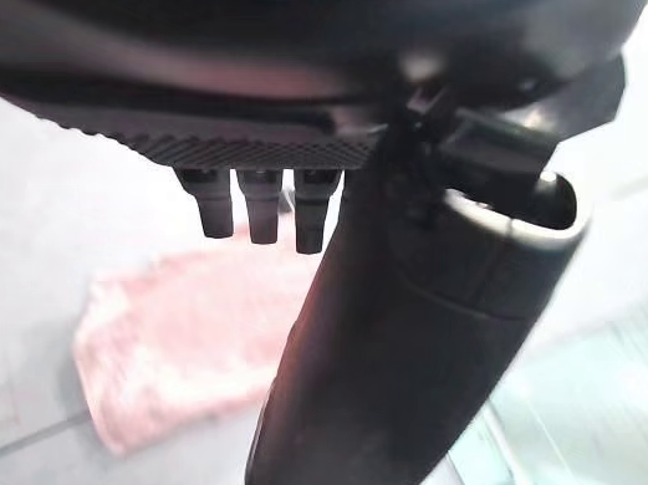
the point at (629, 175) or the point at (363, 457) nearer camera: point at (363, 457)
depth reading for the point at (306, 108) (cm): 5.0
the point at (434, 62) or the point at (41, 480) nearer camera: point at (434, 62)
